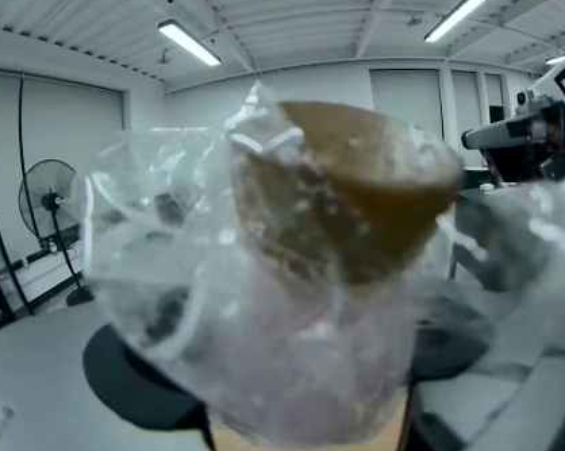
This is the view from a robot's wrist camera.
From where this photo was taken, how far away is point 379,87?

Roughly 119in.

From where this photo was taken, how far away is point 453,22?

Roughly 44in.

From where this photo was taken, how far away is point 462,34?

Roughly 65in.

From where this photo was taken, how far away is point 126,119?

Roughly 109in.

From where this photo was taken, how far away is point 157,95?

Roughly 127in.

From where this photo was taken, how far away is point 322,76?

Roughly 120in.

